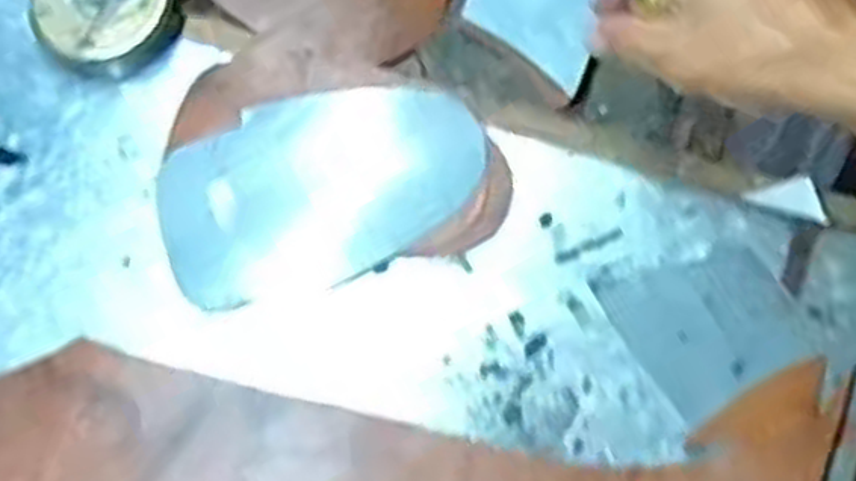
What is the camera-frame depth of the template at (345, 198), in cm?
54.2
